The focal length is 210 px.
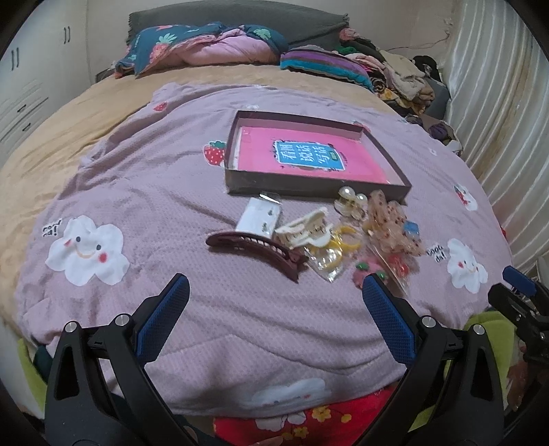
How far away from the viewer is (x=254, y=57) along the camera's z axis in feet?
3.41

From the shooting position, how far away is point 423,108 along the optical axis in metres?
1.39

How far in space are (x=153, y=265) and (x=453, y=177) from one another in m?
0.72

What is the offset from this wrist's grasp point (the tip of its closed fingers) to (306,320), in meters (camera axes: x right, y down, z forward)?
(0.031, 0.062, 0.053)

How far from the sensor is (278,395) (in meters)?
0.16

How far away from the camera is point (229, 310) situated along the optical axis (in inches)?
7.15

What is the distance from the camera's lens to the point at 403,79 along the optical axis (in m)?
1.25

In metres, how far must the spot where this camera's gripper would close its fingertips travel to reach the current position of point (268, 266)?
0.09

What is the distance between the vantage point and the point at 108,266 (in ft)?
0.62

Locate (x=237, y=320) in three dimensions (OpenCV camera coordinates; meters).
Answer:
(-0.034, 0.094, 0.176)

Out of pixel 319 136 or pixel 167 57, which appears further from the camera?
pixel 167 57

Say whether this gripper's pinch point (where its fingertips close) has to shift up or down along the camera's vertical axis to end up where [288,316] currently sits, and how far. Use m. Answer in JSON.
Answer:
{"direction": "down", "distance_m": 0.057}

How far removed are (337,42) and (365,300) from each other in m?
2.30

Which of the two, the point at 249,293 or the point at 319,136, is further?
the point at 319,136

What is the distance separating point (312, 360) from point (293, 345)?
0.085 feet

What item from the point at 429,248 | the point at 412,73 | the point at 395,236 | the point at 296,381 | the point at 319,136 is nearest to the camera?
the point at 296,381

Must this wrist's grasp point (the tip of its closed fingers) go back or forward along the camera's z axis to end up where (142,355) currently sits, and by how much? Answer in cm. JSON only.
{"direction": "back", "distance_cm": 7.8}

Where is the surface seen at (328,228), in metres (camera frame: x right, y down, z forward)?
(0.066, 0.011, 0.249)

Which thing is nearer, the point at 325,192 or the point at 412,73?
the point at 325,192

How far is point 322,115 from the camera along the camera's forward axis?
53.1 cm

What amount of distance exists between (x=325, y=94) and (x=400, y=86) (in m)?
1.19

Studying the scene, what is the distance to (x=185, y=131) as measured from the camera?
37.1 cm

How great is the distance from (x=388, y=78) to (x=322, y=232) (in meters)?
1.87

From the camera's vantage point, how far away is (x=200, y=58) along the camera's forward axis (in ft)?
3.04

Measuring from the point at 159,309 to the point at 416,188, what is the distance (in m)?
0.46

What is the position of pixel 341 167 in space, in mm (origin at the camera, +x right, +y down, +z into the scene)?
(123, -95, 366)

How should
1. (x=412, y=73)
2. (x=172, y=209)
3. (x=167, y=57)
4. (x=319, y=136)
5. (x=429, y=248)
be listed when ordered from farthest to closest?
1. (x=412, y=73)
2. (x=167, y=57)
3. (x=319, y=136)
4. (x=429, y=248)
5. (x=172, y=209)
